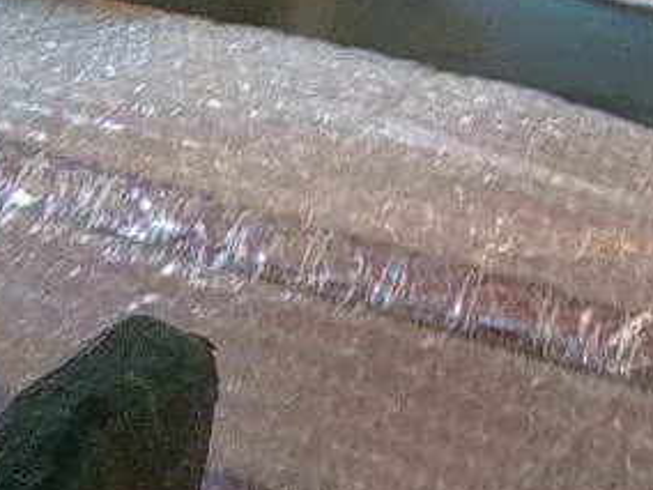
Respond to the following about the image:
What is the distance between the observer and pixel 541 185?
0.883ft

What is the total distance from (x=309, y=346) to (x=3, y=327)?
0.306 ft

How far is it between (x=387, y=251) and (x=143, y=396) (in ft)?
0.500

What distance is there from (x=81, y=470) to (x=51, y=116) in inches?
8.79

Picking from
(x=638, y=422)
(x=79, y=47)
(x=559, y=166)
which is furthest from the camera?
(x=79, y=47)

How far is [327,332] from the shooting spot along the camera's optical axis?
0.233 metres

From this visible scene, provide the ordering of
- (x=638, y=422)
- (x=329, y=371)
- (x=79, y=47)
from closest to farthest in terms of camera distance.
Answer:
(x=638, y=422)
(x=329, y=371)
(x=79, y=47)

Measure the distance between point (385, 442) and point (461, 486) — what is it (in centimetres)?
2.3

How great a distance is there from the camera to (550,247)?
23.5 cm

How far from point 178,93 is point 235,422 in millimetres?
111

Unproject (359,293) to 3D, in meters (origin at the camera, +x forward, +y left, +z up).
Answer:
(0.227, -0.009, -0.012)

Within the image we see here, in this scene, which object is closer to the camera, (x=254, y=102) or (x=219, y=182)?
(x=219, y=182)

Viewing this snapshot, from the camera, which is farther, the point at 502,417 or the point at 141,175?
the point at 141,175

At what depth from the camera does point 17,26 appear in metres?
0.351

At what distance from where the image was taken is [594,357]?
21.0 centimetres

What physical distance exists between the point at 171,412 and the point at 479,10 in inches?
24.36

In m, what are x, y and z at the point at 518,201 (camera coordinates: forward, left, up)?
(0.256, -0.055, 0.012)

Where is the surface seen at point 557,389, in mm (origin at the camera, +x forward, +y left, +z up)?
(215, -56, -35)

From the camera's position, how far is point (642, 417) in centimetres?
20.8

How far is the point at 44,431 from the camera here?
7.2 centimetres

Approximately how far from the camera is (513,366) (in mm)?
217

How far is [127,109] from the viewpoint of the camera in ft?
0.946

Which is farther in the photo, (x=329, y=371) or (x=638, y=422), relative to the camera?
(x=329, y=371)
